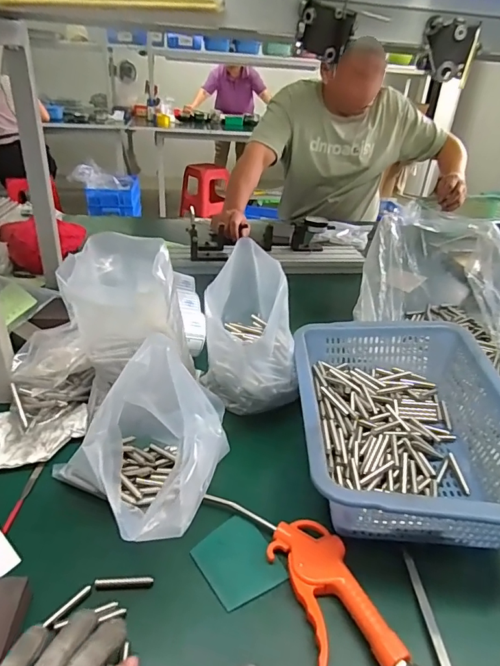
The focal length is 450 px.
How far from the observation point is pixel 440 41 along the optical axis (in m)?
0.460

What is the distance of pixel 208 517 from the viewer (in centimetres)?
45.1

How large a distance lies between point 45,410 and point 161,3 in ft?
1.491

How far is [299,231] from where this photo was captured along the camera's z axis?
3.426ft

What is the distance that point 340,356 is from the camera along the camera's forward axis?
0.630 m

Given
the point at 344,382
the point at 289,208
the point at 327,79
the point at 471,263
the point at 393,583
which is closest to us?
the point at 393,583

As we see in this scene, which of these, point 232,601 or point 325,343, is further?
point 325,343

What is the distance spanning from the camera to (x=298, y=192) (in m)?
1.566

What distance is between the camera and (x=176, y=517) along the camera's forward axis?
1.104 feet

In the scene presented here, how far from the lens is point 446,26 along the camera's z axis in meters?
0.453

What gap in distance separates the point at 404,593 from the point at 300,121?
141.4cm

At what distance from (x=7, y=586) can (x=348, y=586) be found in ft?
0.919

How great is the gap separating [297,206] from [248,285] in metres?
1.092

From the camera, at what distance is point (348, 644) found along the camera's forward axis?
36.0cm

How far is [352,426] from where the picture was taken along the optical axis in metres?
0.540

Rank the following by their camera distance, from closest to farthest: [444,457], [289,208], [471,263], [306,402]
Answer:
[306,402] < [444,457] < [471,263] < [289,208]

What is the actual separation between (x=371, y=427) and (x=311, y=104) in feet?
4.112

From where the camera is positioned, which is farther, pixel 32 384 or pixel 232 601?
pixel 32 384

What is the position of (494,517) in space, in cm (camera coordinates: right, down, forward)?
(19.9, 15.0, 36.3)

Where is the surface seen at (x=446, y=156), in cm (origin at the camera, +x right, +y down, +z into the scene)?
(67.8, -60.9, 153.8)

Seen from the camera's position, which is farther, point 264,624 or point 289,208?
point 289,208

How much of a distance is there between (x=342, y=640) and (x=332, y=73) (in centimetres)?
150.3

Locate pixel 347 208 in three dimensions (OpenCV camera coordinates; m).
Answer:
(0.342, -0.440, 1.568)
